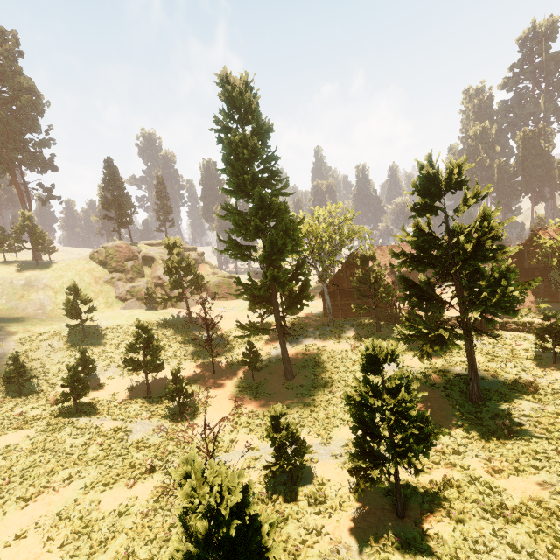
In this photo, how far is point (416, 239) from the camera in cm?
1541

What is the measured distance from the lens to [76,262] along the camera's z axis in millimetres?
44688

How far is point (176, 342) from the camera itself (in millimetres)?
31984

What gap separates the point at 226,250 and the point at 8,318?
3169 centimetres

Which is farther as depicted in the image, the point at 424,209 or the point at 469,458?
the point at 424,209

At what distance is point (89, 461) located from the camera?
47.7 ft

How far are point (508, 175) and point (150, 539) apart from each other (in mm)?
105377

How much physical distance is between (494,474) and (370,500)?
4948 mm

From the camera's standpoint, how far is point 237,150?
794 inches

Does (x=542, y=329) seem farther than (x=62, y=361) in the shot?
No

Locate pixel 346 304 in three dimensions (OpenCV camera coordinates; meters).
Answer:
(8.56, 3.23, 36.28)

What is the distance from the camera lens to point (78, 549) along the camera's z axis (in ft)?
33.9

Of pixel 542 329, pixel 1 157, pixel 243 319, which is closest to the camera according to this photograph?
pixel 542 329

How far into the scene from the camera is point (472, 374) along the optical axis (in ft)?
52.2

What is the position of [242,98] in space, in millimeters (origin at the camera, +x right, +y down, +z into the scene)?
(-2729, -13323, 20547)

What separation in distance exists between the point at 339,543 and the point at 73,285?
3206 cm

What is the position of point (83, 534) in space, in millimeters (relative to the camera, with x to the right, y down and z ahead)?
(-7635, 9880, 10883)

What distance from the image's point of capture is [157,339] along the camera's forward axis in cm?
2364

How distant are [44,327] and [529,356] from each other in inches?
1803

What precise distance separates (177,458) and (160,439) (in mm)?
2307

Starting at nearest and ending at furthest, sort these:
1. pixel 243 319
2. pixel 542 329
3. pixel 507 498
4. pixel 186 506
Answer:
1. pixel 186 506
2. pixel 507 498
3. pixel 542 329
4. pixel 243 319

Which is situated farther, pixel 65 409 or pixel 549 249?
pixel 549 249

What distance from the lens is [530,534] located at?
820cm
